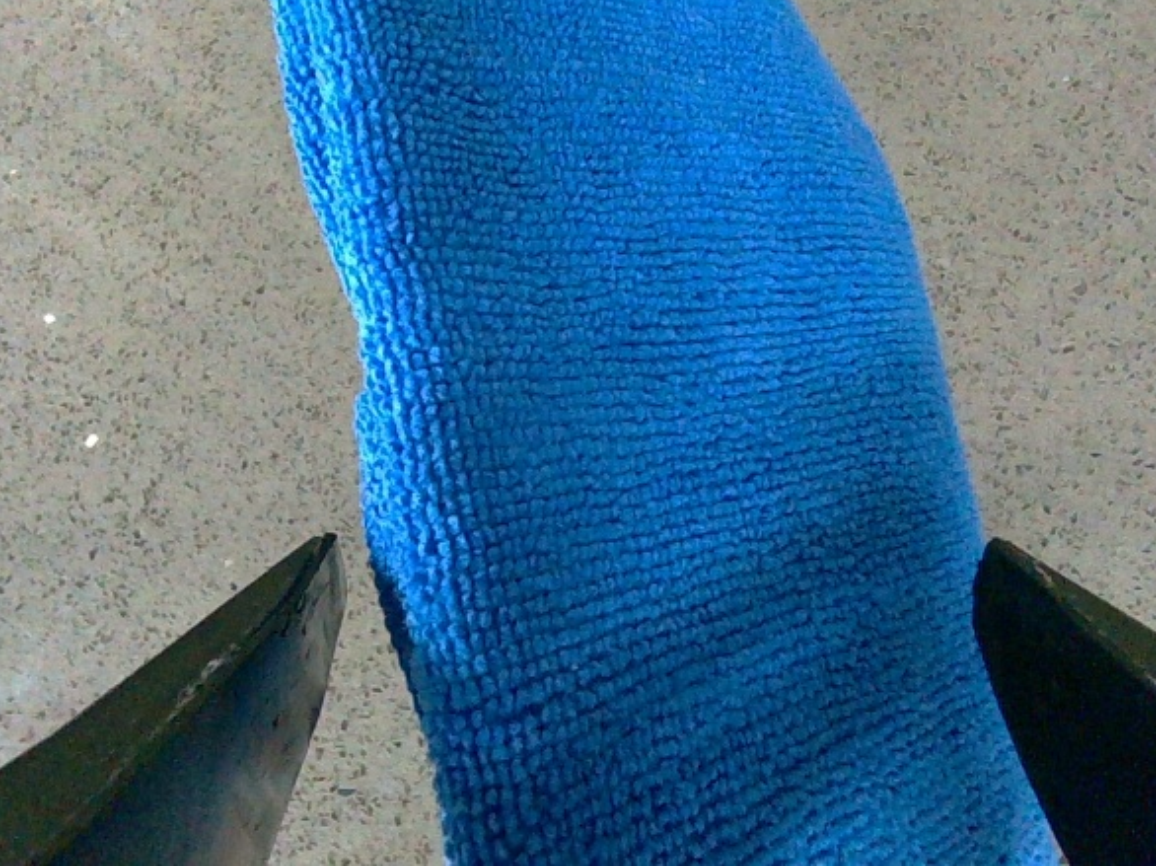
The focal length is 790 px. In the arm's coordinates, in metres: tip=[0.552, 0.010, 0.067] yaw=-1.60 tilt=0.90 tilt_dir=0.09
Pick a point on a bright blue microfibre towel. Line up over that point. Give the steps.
Bright blue microfibre towel: at (673, 525)
Going straight down, the gripper lands at: (648, 570)
Gap right in the picture: about 0.003 m
Gap up in the picture: about 0.003 m
Picture right, in the arm's axes = (cos(yaw), sin(yaw)) = (cos(-1.60), sin(-1.60)) = (-0.029, -1.000)
Picture up, in the arm's axes = (-sin(yaw), cos(yaw)) = (1.000, -0.029)
Move = gap right * picture right + gap up * picture up = 0.003 * (-0.029, -1.000) + 0.003 * (1.000, -0.029) = (0.003, -0.003) m
New position = tip + move = (0.552, 0.010) + (0.003, -0.003) = (0.555, 0.007) m
Distance to move = sqrt(0.003^2 + (-0.003)^2) = 0.004 m
Lined up to begin with (within 0.02 m)? 0.004 < 0.02, so yes
